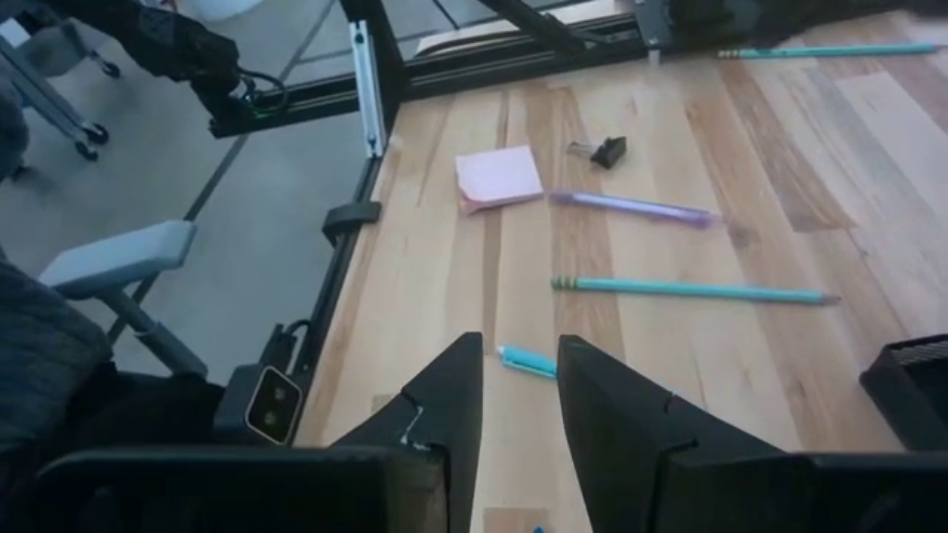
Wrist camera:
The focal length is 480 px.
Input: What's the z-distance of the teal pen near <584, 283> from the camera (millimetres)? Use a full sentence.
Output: Seen from the camera, the teal pen near <584, 283> lies at a depth of 360 millimeters.
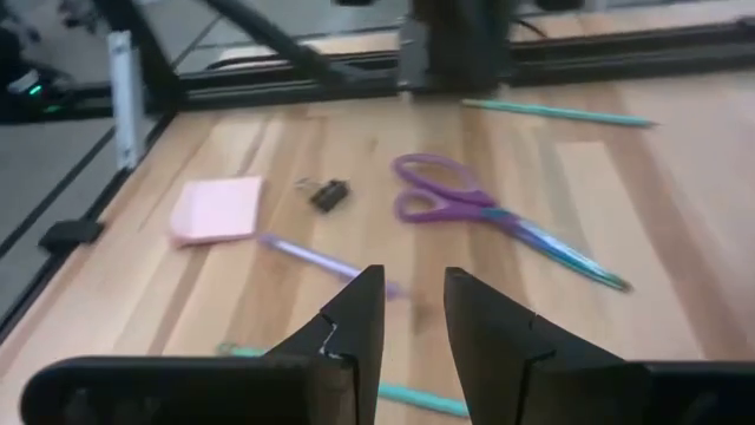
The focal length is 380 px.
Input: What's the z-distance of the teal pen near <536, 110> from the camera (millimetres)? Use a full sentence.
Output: Seen from the camera, the teal pen near <536, 110> lies at a depth of 399 millimeters.
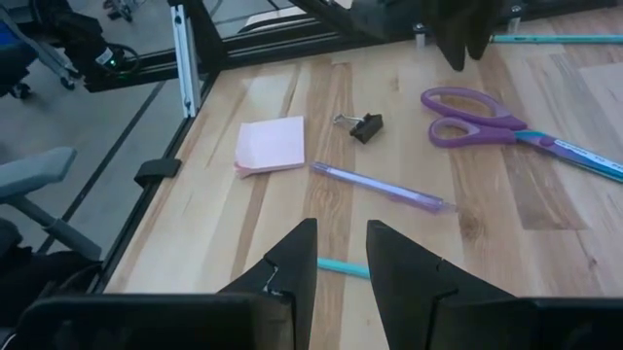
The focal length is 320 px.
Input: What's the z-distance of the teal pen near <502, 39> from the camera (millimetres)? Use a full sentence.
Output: Seen from the camera, the teal pen near <502, 39> lies at a depth of 367 millimeters.
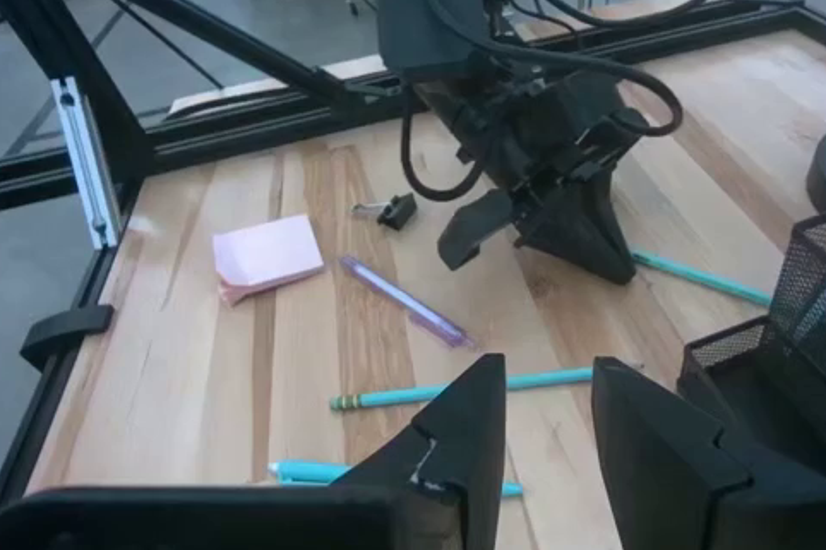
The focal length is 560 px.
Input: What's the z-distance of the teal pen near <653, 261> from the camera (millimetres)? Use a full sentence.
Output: Seen from the camera, the teal pen near <653, 261> lies at a depth of 384 millimeters.
